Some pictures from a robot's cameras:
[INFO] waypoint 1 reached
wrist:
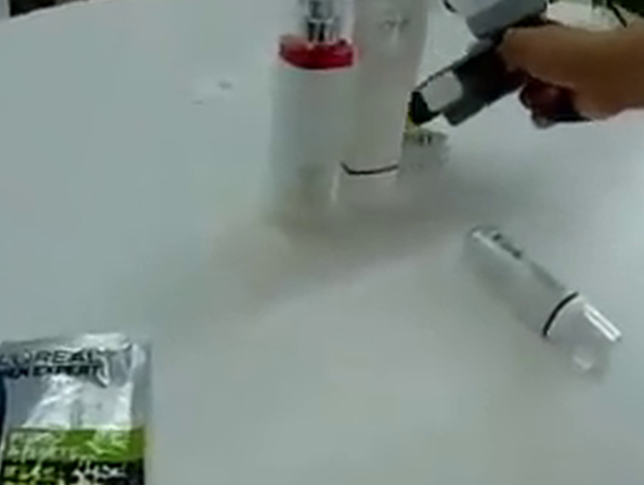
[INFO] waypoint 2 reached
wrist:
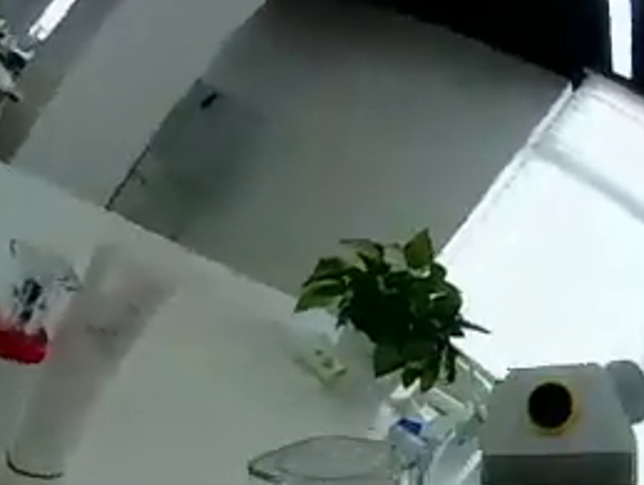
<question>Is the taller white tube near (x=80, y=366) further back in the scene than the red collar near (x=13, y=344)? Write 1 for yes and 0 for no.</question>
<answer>1</answer>
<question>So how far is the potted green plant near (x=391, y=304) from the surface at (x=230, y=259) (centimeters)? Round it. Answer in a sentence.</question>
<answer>The estimated distance from the surface at (x=230, y=259) to the potted green plant near (x=391, y=304) is 215 cm.</answer>
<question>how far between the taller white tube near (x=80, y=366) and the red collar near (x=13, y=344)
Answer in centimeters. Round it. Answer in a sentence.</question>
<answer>The direct distance between the taller white tube near (x=80, y=366) and the red collar near (x=13, y=344) works out to 5 cm.</answer>
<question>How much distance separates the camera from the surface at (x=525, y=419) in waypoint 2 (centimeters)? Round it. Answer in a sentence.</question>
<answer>The surface at (x=525, y=419) in waypoint 2 appears at a camera distance of 23 cm.</answer>
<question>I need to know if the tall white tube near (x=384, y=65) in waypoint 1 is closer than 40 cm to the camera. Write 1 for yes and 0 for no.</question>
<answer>1</answer>
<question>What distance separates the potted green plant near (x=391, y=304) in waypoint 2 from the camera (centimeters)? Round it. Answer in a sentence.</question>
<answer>In camera coordinates, the potted green plant near (x=391, y=304) in waypoint 2 has a depth of 103 cm.</answer>
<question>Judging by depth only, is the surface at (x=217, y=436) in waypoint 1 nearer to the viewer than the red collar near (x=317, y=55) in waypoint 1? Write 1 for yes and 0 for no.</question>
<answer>1</answer>
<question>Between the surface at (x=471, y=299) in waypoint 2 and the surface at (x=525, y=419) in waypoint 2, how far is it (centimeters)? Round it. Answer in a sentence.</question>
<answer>The surface at (x=525, y=419) in waypoint 2 and the surface at (x=471, y=299) in waypoint 2 sit about 231 cm from each other.</answer>
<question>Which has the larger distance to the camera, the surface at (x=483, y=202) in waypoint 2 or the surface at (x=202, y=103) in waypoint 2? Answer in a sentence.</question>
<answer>Of the two, the surface at (x=483, y=202) in waypoint 2 and the surface at (x=202, y=103) in waypoint 2, the farther is the surface at (x=202, y=103) in waypoint 2.</answer>
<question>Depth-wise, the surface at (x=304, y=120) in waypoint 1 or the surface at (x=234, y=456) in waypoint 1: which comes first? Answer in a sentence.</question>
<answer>Comparing how far the surface at (x=304, y=120) in waypoint 1 and the surface at (x=234, y=456) in waypoint 1 are from the camera, the nearer is the surface at (x=234, y=456) in waypoint 1.</answer>
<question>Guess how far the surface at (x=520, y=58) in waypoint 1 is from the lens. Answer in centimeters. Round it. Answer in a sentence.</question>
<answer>The camera is separated from the surface at (x=520, y=58) in waypoint 1 by 34 cm.</answer>
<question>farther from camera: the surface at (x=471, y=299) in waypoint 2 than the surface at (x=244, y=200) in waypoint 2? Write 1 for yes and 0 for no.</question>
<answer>0</answer>
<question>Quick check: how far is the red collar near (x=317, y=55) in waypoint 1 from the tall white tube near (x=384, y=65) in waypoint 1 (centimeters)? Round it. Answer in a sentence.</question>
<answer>The red collar near (x=317, y=55) in waypoint 1 and the tall white tube near (x=384, y=65) in waypoint 1 sit about 6 cm from each other.</answer>
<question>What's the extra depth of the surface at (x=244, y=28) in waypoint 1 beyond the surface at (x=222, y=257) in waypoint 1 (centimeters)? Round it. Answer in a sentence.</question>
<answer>Subtracting the depth of the surface at (x=222, y=257) in waypoint 1 from that of the surface at (x=244, y=28) in waypoint 1 gives 38 cm.</answer>
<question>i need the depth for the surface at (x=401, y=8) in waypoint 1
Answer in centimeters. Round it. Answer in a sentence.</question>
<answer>As far as I can tell, the surface at (x=401, y=8) in waypoint 1 is 30 cm from the camera.</answer>
